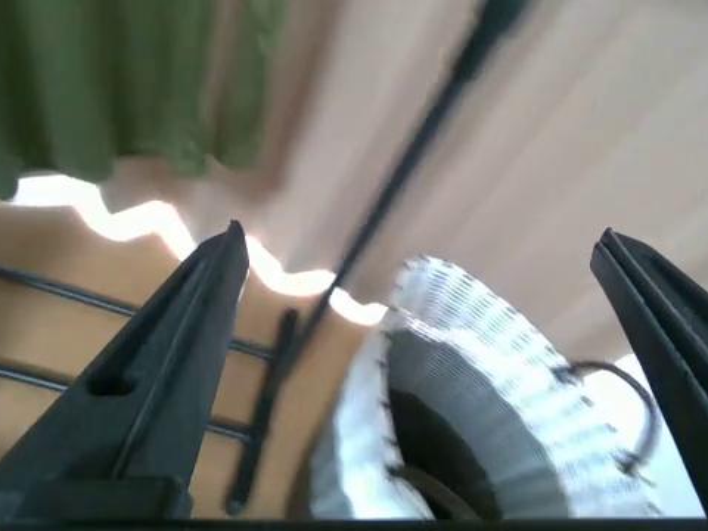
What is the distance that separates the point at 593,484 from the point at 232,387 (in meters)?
0.594

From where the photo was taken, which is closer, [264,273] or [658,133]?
[658,133]

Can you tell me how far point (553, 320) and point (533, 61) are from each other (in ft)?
1.956

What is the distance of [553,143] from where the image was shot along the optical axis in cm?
68.6

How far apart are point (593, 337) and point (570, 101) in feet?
1.947

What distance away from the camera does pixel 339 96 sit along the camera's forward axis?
0.672 m

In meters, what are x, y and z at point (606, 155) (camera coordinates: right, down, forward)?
(0.372, -0.162, 0.684)

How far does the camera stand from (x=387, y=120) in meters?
0.690

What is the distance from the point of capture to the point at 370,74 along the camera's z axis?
63.9 cm

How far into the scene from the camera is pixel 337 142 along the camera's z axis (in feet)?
2.405

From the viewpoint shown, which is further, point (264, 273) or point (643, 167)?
point (264, 273)

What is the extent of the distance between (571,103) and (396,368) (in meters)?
0.474

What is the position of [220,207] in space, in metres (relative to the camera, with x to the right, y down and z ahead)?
(-0.234, -0.103, 0.871)

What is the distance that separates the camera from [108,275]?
2.786ft

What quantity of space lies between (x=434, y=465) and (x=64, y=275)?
69.3 centimetres

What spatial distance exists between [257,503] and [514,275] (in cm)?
60.6

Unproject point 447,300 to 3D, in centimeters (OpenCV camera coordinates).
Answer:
(13.1, 4.8, 66.7)

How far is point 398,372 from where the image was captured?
0.795m

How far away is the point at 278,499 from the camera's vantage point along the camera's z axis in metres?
0.799

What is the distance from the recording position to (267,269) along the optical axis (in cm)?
98.4

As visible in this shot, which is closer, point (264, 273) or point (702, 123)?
point (702, 123)
